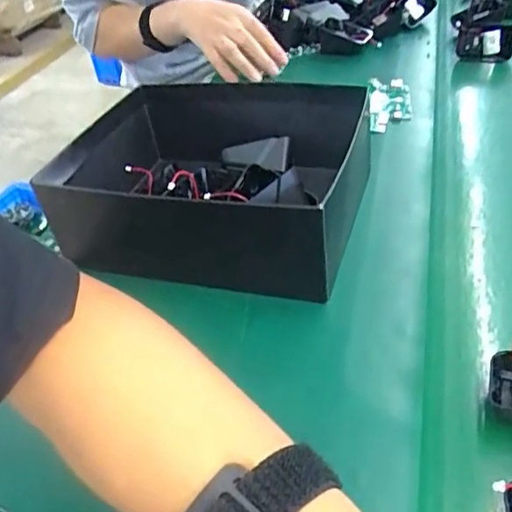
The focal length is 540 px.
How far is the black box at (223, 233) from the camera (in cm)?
47.8
